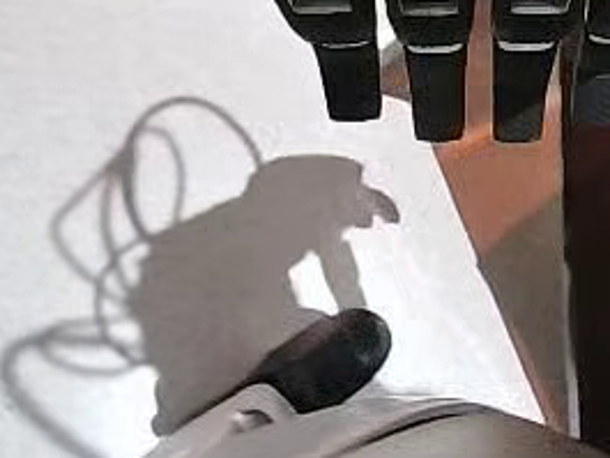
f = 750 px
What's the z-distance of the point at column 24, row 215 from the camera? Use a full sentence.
The point at column 24, row 215 appears at a camera distance of 23.6 in.
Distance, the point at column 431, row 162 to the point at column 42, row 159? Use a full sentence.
From the point at column 431, row 162 to the point at column 42, row 159 it is 11.4 in.
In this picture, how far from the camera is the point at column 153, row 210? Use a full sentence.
Judging by eye, the point at column 153, row 210 is 23.9 in from the camera.
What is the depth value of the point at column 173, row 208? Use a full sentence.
The point at column 173, row 208 sits 23.9 in from the camera.
